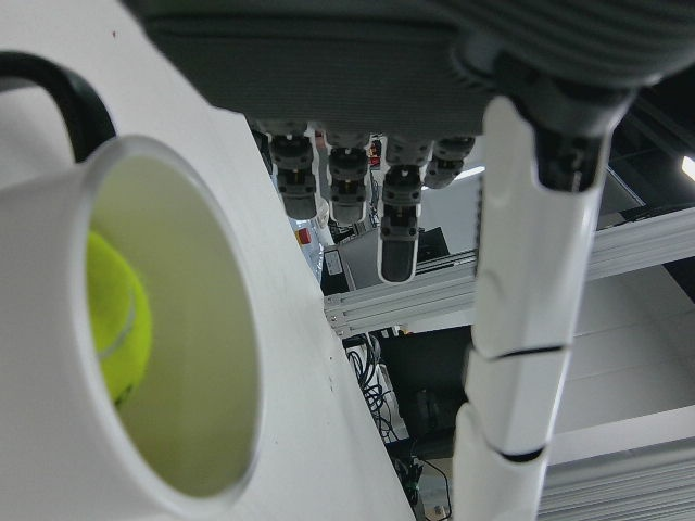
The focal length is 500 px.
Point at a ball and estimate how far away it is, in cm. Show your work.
Pixel: (114, 326)
Edges: (112, 246), (129, 392)
Size in pixels = √((129 − 112)² + (392 − 246)²) = 147 px
True size ≈ 4.6 cm
Depth = focal length × true size ÷ size in pixels = 500 × 4.6 ÷ 147 = 15.6 cm
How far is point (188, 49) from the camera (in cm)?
8.0
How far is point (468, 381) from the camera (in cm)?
9.8
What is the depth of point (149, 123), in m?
0.33
